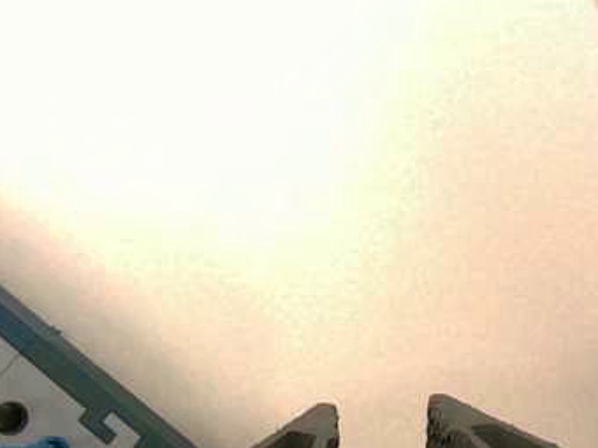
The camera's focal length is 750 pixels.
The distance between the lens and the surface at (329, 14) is 16.9 in.
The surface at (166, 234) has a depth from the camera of 15.6 in.
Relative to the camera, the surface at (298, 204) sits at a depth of 15.5 in.
